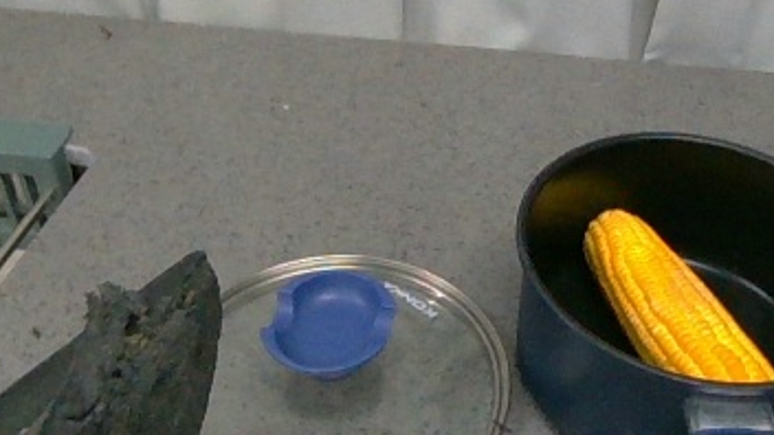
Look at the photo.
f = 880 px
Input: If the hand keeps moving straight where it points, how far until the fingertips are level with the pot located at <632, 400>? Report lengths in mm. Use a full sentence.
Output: Along the gripper's pointing direction, the pot located at <632, 400> lies ahead of the fingertips by 176 mm.
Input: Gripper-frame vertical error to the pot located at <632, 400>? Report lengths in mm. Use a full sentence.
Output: Measured in the wrist cam image, the pot located at <632, 400>'s vertical distance from the end effector's aim line is 210 mm down.
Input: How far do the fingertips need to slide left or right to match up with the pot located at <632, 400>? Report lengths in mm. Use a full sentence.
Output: Relative to the jaws, the side-to-side position of the pot located at <632, 400> is 45 mm to the right.
